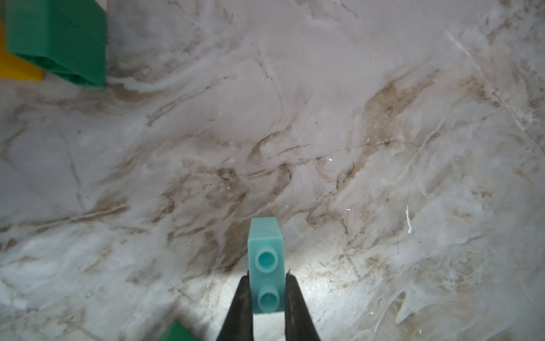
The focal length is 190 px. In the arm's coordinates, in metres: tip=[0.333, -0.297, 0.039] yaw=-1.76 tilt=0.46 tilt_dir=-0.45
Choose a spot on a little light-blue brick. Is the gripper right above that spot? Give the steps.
Little light-blue brick: pixel (266, 245)
Spot straight below the gripper: (269, 285)
Error right in the picture: about -0.003 m
Error up in the picture: about 0.024 m
Picture right, in the arm's axes = (cos(yaw), sin(yaw)) = (cos(-1.76), sin(-1.76)) = (-0.188, -0.982)
Picture up, in the arm's axes = (-sin(yaw), cos(yaw)) = (0.982, -0.188)
Move = error right * picture right + error up * picture up = -0.003 * (-0.188, -0.982) + 0.024 * (0.982, -0.188) = (0.024, -0.002) m
Goal = tip + move = (0.333, -0.297) + (0.024, -0.002) = (0.357, -0.299) m
Length of the move = sqrt(0.024^2 + (-0.002)^2) = 0.024 m
Lined up (within 0.02 m)? 0.024 >= 0.02, so no
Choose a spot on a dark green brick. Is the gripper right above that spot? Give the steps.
Dark green brick: pixel (59, 38)
Spot straight below the gripper: (269, 285)
Error right in the picture: about -0.091 m
Error up in the picture: about 0.108 m
Picture right, in the arm's axes = (cos(yaw), sin(yaw)) = (cos(-1.76), sin(-1.76)) = (-0.188, -0.982)
Picture up, in the arm's axes = (-sin(yaw), cos(yaw)) = (0.982, -0.188)
Move = error right * picture right + error up * picture up = -0.091 * (-0.188, -0.982) + 0.108 * (0.982, -0.188) = (0.123, 0.069) m
Goal = tip + move = (0.333, -0.297) + (0.123, 0.069) = (0.456, -0.228) m
Length of the move = sqrt(0.123^2 + 0.069^2) = 0.141 m
Lined up (within 0.02 m)? 0.141 >= 0.02, so no
